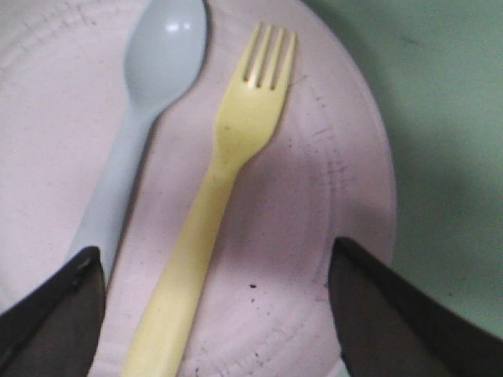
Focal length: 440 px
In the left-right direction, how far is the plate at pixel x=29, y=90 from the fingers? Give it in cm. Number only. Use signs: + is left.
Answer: 8.4
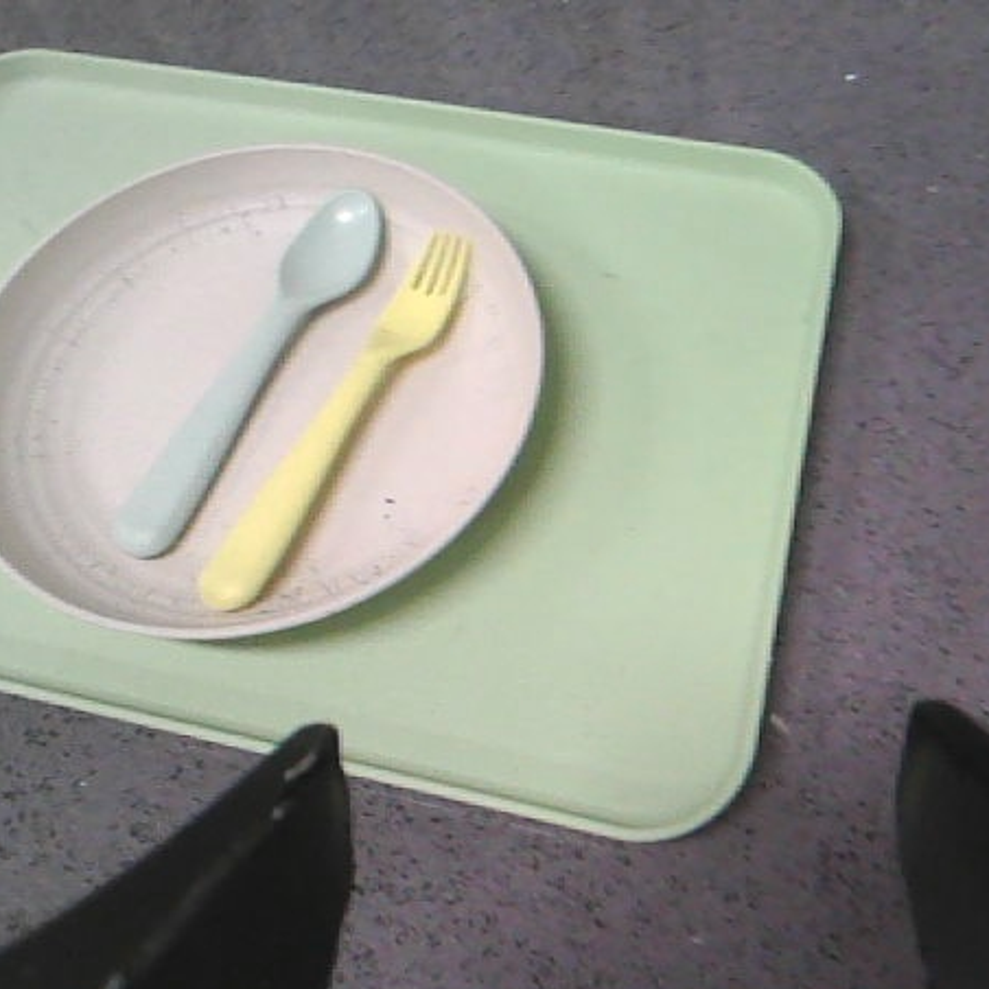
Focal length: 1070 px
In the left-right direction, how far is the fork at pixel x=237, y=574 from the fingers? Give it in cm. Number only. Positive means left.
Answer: 12.6
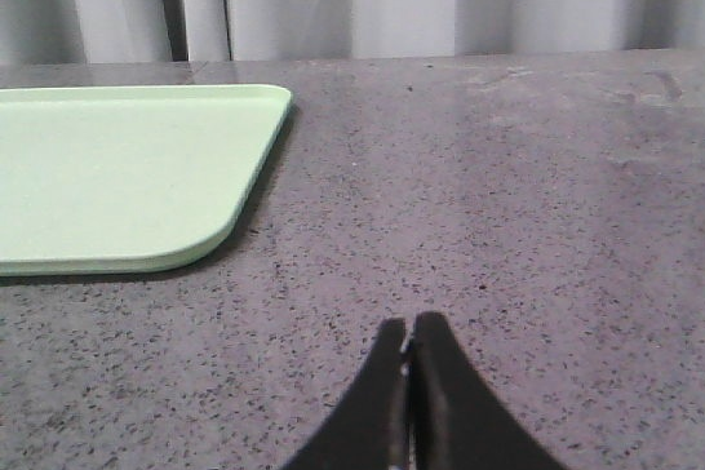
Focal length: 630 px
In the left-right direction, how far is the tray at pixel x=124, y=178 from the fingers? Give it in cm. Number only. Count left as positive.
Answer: 17.6
